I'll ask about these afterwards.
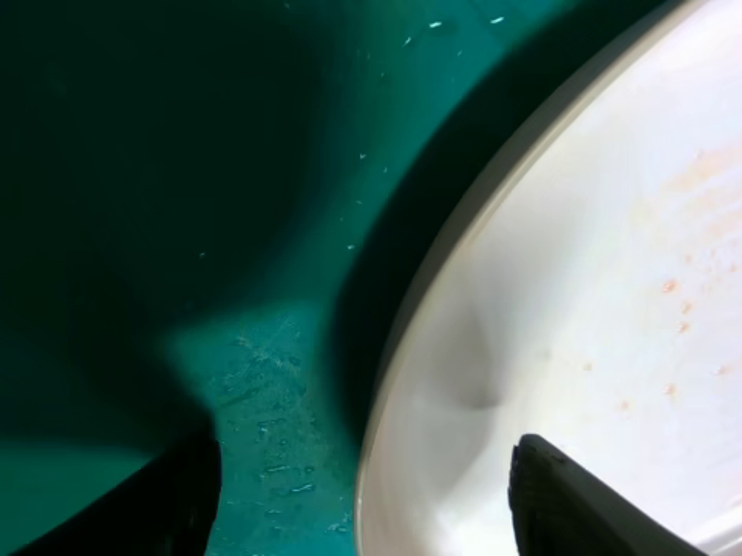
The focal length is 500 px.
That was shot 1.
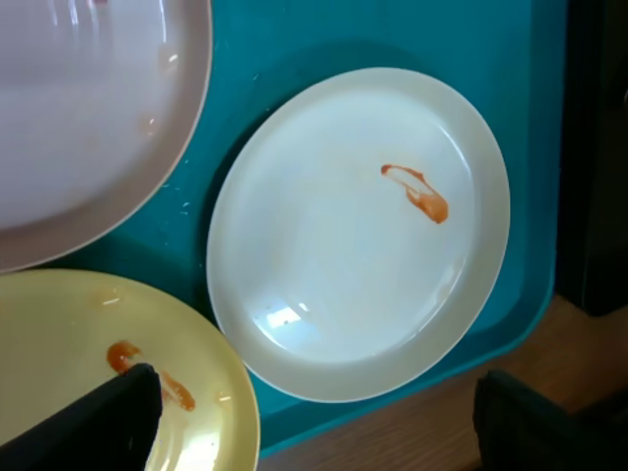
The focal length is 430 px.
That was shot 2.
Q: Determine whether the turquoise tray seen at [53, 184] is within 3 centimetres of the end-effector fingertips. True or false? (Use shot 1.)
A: False.
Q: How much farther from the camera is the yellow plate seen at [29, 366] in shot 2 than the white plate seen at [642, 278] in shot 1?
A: 9.0 centimetres.
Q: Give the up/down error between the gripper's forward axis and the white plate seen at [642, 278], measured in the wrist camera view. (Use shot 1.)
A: Up: 2.8 centimetres.
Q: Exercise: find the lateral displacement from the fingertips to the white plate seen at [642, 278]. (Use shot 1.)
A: Right: 5.6 centimetres.
